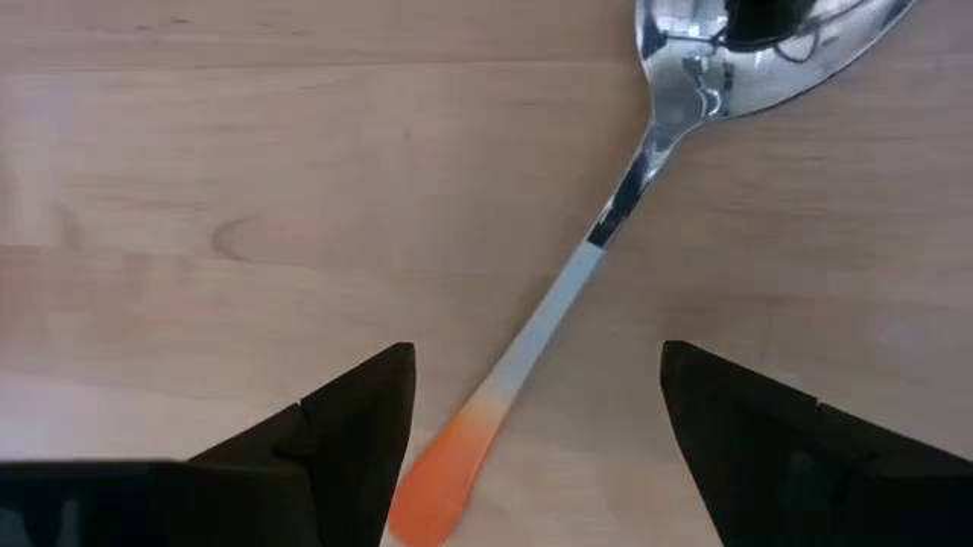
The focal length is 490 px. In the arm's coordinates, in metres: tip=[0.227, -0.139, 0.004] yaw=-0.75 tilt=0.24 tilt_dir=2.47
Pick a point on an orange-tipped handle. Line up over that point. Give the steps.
Orange-tipped handle: pixel (599, 249)
Spot straight below the gripper: (544, 333)
Error right in the picture ≈ 0.011 m
Error up in the picture ≈ 0.023 m
Picture right, in the arm's axes = (cos(yaw), sin(yaw)) = (cos(-0.75), sin(-0.75)) = (0.732, -0.682)
Picture up, in the arm's axes = (-sin(yaw), cos(yaw)) = (0.682, 0.732)
Move = error right × picture right + error up × picture up = 0.011 × (0.732, -0.682) + 0.023 × (0.682, 0.732) = (0.024, 0.009) m
Goal = tip + move = (0.227, -0.139) + (0.024, 0.009) = (0.251, -0.130) m
Distance to move = √(0.024² + 0.009²) = 0.026 m
Lined up to begin with (within 0.02 m)? 0.026 ≥ 0.02, so no
